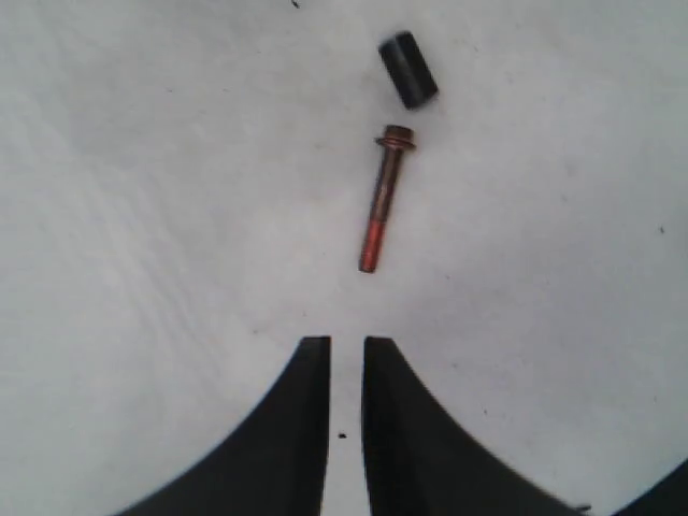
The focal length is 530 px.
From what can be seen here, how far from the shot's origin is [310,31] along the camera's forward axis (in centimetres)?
28.4

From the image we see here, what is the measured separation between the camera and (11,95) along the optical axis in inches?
10.34

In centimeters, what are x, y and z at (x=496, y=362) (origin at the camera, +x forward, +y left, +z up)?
(28.2, -8.0, -6.8)

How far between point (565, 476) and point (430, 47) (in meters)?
0.240

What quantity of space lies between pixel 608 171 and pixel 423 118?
108mm

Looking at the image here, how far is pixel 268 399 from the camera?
0.088 m

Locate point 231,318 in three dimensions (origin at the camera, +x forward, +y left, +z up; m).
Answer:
(0.269, 0.057, -0.042)

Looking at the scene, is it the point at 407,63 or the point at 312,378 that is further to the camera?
the point at 407,63

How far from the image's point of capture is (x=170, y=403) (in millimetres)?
262

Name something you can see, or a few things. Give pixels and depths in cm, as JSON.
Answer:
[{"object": "short black cylindrical sleeve", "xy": [409, 70], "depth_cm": 26.4}, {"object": "copper-coloured flanged bolt", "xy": [386, 198], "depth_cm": 27.3}]

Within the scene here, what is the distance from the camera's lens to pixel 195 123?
273 millimetres

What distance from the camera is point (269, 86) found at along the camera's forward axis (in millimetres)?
279

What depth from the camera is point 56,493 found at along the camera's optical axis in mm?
254

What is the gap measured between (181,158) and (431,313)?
15.2cm

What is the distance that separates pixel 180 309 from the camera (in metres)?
0.266

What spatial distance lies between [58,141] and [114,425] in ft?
0.463

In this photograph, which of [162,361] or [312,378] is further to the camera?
[162,361]

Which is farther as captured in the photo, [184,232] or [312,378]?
[184,232]
